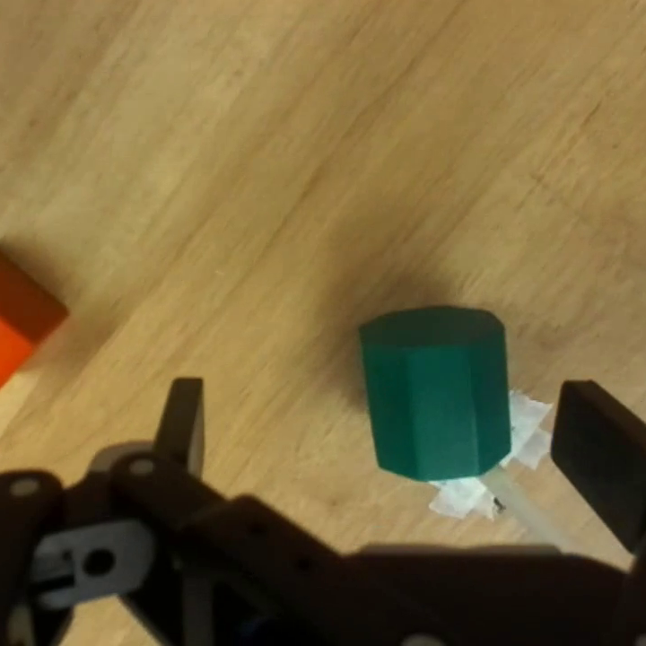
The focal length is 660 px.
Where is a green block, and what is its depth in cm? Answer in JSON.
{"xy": [434, 353], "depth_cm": 16.4}
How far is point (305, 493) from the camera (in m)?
0.22
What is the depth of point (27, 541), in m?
0.10
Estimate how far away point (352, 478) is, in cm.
21.4
